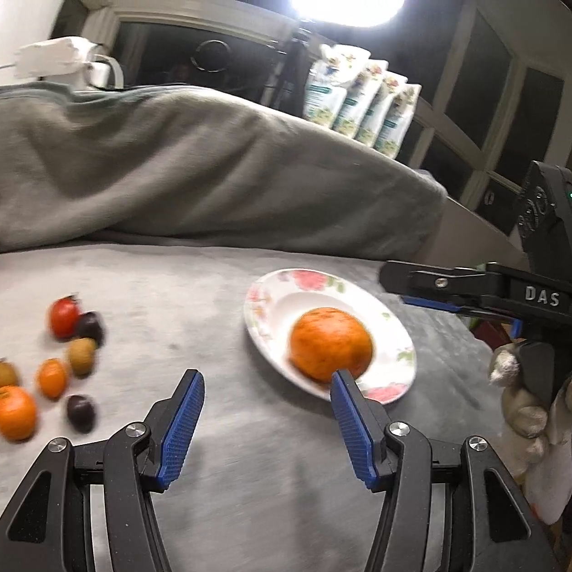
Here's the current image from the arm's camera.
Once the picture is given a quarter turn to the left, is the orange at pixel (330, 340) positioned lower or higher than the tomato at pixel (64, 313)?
Higher.
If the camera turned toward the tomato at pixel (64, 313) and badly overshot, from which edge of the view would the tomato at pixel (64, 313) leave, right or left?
Right.
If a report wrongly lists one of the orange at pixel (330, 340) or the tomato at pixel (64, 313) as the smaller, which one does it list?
The orange.
